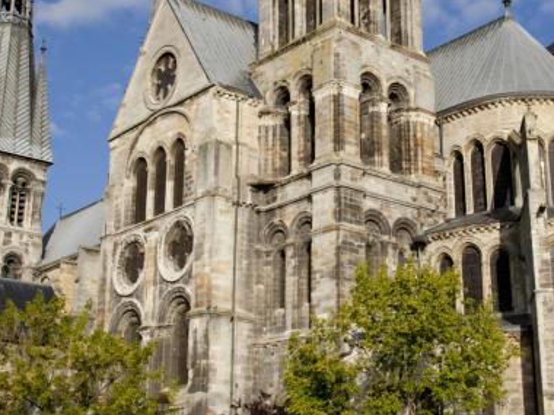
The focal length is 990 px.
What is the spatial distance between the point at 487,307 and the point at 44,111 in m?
49.7

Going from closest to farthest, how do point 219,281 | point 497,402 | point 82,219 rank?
point 497,402 < point 219,281 < point 82,219

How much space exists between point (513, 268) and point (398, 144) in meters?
8.45

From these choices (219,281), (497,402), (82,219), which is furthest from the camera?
(82,219)

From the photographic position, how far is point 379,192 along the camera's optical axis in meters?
38.9

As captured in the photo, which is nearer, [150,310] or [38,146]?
[150,310]

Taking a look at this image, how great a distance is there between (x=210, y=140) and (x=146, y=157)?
569 cm

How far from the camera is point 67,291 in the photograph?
5795 centimetres

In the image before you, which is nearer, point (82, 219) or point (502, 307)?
point (502, 307)

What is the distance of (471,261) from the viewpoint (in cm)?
3737

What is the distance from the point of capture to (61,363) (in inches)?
1389

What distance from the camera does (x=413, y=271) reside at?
31.6 metres

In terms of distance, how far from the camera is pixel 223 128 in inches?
1617

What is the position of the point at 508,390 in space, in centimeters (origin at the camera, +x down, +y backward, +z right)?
(611, -3310, 769)

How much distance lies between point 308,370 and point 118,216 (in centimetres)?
1744

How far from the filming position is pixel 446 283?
102 ft

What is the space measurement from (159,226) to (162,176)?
8.62ft

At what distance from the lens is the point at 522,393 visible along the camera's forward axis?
108 feet

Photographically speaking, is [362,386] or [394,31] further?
[394,31]

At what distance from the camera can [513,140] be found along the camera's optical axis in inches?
1526

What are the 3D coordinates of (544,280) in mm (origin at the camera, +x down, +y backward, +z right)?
(2434, -32933, 8918)

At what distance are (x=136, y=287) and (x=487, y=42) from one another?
19.1 metres

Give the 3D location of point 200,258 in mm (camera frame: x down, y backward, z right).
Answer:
(1989, -39248, -2989)
